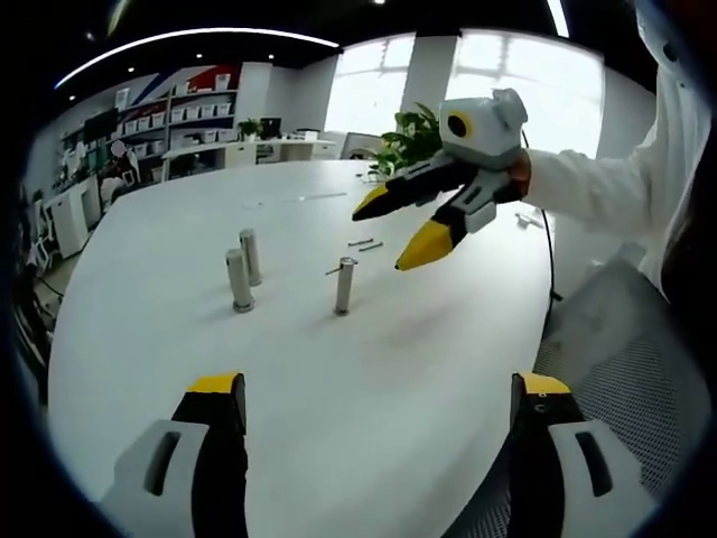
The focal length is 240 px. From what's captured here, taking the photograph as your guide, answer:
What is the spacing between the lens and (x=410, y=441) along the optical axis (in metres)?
0.146

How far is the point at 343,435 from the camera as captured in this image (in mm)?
144

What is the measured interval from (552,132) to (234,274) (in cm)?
268.9

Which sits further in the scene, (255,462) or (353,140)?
(353,140)

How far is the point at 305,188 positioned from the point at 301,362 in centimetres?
57.1

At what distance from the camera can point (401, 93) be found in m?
2.521

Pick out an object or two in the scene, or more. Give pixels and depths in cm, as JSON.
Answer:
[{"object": "potted plant", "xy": [408, 135], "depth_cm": 83.5}]

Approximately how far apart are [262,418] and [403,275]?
0.259m

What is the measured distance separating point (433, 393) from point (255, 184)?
2.368 ft

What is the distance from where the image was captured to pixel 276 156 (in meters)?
3.671

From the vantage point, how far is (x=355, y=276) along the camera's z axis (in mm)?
314

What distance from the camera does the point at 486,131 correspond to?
15.7 cm

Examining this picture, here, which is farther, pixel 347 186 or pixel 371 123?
pixel 371 123

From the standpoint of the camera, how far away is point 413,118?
2.528 feet

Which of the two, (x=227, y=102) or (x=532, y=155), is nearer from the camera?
(x=532, y=155)

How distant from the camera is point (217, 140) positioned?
3.380 m

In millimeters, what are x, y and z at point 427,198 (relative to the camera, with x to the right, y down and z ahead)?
(55, -78, 234)

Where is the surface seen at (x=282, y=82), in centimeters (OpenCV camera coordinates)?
(-207.1, -434.1, 376.1)
